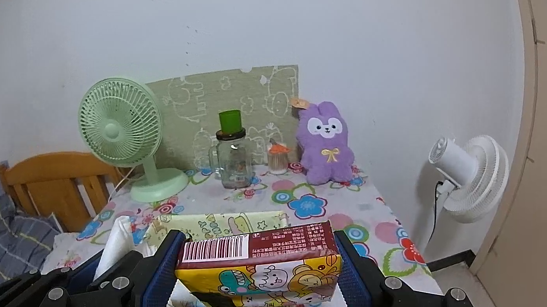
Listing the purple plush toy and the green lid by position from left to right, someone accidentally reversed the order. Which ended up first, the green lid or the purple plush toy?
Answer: the purple plush toy
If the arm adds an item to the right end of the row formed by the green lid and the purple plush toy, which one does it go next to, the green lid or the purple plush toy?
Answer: the purple plush toy
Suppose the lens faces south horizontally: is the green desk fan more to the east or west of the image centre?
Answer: east
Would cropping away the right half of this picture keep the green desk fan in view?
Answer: yes
